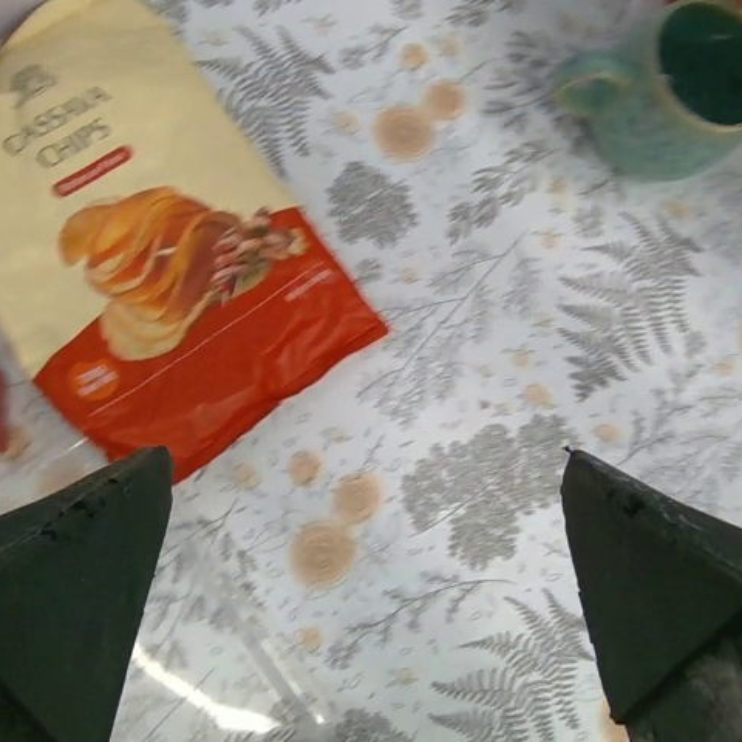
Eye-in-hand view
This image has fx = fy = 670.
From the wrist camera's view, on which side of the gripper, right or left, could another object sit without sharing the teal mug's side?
left
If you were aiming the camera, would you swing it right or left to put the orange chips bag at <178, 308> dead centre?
left
